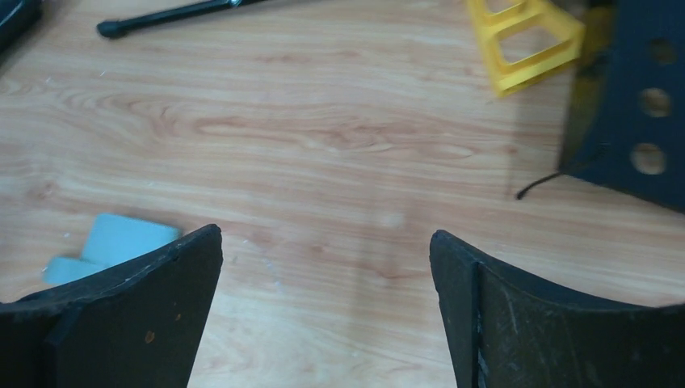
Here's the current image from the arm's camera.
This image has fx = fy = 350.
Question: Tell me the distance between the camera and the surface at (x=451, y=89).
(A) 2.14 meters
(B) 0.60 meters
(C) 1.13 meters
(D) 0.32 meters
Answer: (D)

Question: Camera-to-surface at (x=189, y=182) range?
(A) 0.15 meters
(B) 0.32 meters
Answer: (B)

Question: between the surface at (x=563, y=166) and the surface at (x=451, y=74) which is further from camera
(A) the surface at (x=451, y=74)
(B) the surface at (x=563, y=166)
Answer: (A)

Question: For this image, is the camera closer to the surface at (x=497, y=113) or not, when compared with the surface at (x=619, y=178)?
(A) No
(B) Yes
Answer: (A)

